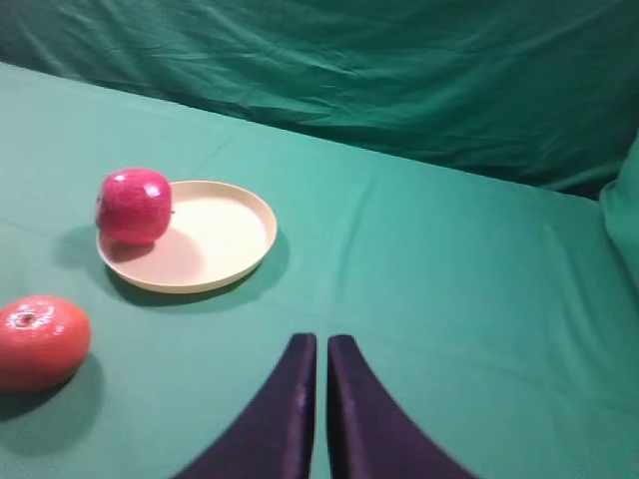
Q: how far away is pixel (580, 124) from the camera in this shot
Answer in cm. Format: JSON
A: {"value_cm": 67.9}
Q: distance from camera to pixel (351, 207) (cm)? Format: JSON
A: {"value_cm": 62.9}
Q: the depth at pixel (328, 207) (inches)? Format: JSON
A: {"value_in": 24.6}
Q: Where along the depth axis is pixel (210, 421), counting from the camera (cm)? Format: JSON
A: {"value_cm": 37.7}
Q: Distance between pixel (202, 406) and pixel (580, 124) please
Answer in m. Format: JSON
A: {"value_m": 0.606}
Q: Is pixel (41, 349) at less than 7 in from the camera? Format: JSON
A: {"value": false}
